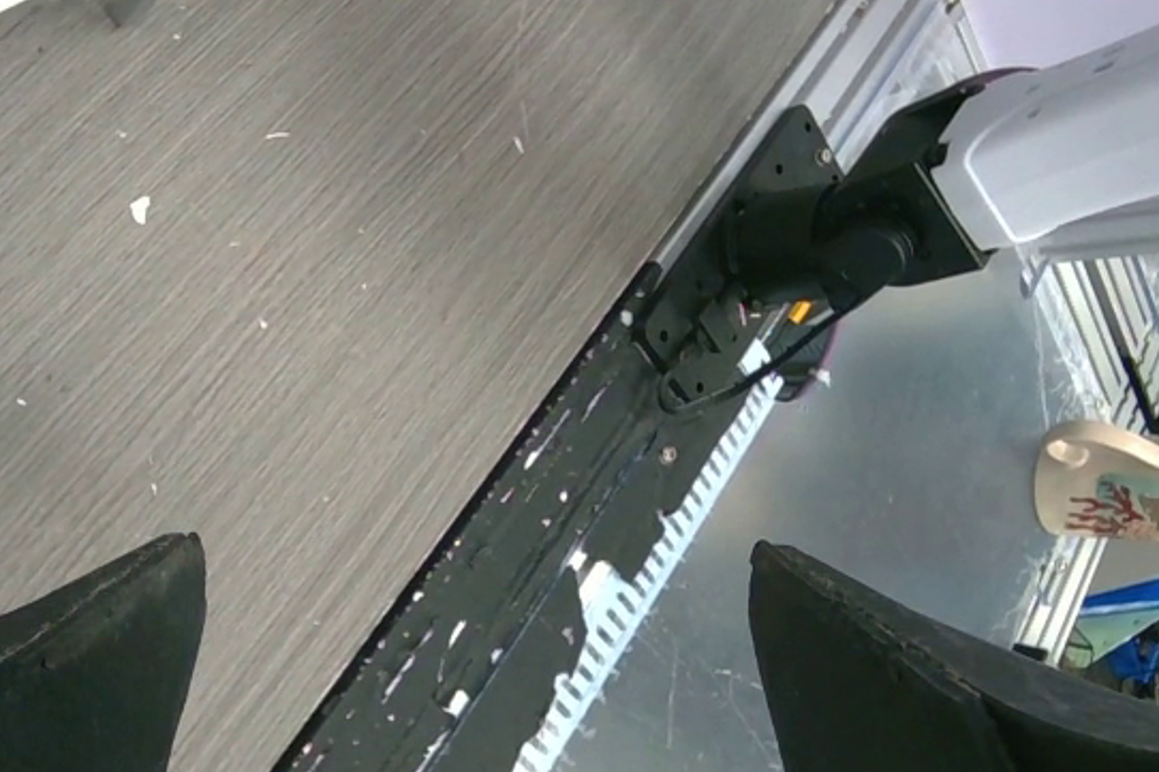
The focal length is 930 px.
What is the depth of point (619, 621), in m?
0.499
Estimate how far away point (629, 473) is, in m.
0.498
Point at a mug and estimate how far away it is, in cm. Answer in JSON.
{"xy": [1121, 486], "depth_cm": 71.3}
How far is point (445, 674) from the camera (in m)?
0.437
